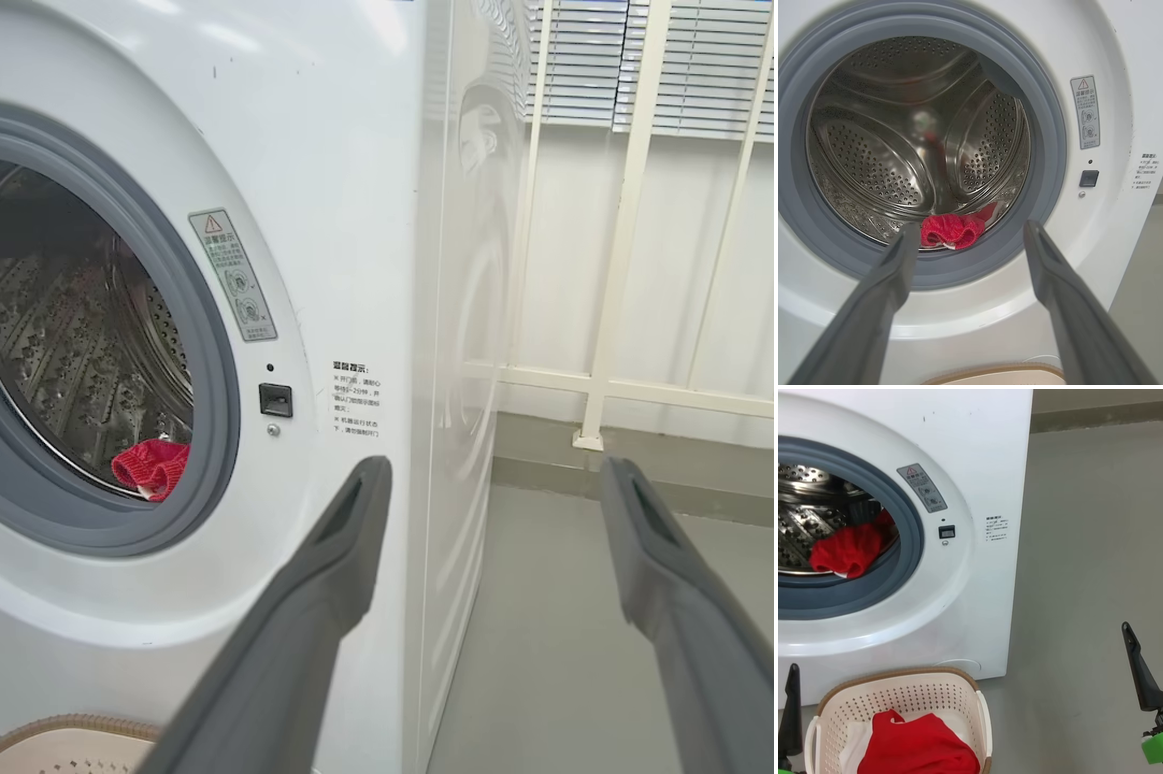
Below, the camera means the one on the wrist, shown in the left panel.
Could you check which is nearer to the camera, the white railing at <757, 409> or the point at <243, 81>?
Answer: point at <243, 81>
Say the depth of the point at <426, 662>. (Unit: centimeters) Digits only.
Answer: 45.9
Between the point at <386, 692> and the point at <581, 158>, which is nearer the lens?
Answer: point at <386, 692>
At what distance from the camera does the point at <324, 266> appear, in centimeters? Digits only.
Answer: 30.3
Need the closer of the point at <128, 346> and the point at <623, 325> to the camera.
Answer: point at <128, 346>
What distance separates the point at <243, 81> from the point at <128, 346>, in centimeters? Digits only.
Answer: 55.9
